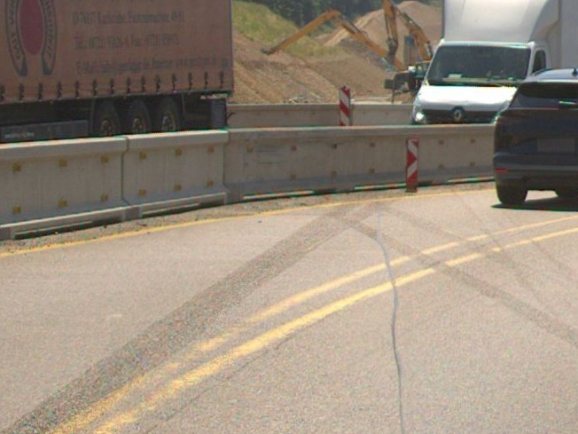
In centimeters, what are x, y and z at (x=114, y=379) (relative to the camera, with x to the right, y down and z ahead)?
(-85, 78, 1493)

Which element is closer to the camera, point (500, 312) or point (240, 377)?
point (240, 377)

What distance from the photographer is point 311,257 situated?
24.5 metres

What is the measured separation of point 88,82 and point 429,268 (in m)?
20.6

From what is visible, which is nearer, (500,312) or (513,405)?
(513,405)

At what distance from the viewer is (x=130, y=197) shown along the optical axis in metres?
28.6

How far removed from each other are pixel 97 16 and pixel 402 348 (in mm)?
27590

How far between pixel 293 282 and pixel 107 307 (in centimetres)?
223

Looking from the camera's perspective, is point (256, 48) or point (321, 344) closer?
point (321, 344)

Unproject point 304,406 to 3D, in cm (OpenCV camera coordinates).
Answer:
(7, 85, 1370)

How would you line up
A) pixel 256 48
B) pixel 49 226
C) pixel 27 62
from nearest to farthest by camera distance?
pixel 49 226 < pixel 27 62 < pixel 256 48

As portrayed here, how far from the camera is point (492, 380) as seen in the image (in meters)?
15.2

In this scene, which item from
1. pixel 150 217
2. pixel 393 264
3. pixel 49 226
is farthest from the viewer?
pixel 150 217

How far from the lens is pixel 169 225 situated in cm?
2834

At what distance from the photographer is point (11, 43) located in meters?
41.2

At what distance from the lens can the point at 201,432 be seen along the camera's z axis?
12.9m

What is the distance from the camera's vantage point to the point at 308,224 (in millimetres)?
28884

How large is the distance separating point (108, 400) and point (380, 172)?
2385 cm

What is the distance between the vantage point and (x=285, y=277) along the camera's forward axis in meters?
22.3

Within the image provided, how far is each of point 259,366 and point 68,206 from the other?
1150 centimetres

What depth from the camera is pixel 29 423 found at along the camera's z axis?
42.8 feet

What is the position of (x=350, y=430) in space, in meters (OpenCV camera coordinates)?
(0.26, 0.89, 12.89)

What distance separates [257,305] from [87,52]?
24405mm
